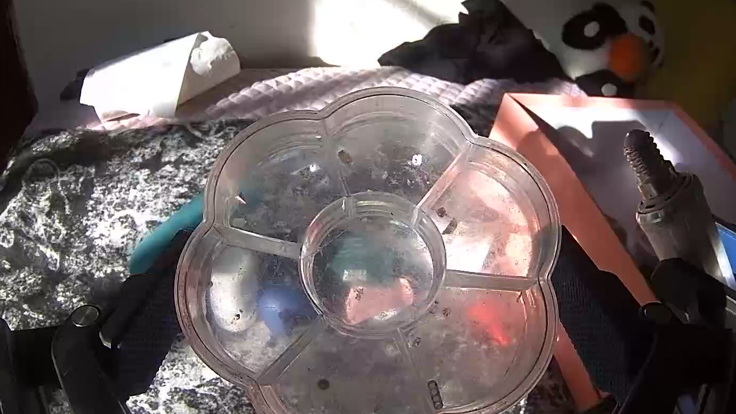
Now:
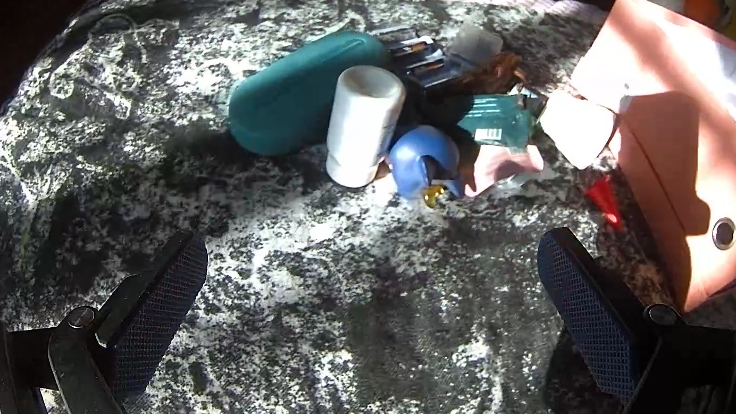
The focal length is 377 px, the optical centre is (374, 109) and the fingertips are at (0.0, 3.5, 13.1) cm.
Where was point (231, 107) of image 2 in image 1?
[131, 266]
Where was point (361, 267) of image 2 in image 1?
[242, 401]
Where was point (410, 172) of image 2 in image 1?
[275, 321]
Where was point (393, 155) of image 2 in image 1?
[261, 309]
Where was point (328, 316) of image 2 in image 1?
out of view
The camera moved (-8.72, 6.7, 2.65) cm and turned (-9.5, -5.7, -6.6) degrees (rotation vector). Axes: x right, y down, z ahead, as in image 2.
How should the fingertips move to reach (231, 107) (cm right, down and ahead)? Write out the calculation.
Same point in image 1: (131, 266)
Lens distortion: too large to triangulate
Depth ≈ 25.8 cm
Right of the camera ≈ -10.3 cm
Down from the camera ≈ -0.2 cm
From the fingertips = (right, down, depth) − fingertips = (-10.3, -0.2, 25.8) − (0.0, 3.5, 13.1) = (-10.3, -3.7, 12.7) cm
Between the fingers? no
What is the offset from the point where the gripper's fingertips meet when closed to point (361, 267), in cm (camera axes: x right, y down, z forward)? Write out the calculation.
Same point in image 1: (242, 401)
Lens distortion: too large to triangulate
Depth ≈ 22.0 cm
Right of the camera ≈ -0.8 cm
Down from the camera ≈ 9.8 cm
From the fingertips = (right, down, depth) − fingertips = (-0.8, 9.8, 22.0) − (0.0, 3.5, 13.1) = (-0.8, 6.3, 8.9) cm
Between the fingers? no
